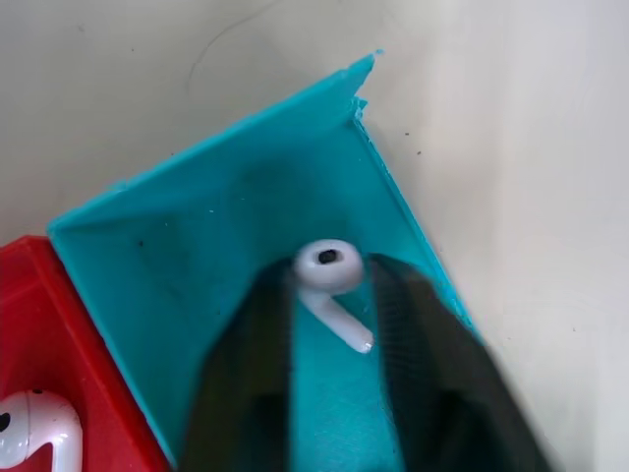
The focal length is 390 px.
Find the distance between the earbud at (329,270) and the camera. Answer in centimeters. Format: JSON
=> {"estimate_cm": 9.2}
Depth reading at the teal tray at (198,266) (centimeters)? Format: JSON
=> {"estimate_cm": 10.8}
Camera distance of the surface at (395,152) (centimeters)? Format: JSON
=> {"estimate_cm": 11.3}
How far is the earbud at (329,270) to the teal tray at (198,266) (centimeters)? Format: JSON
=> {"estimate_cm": 3.9}
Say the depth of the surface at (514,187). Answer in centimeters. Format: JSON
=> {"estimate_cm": 11.6}
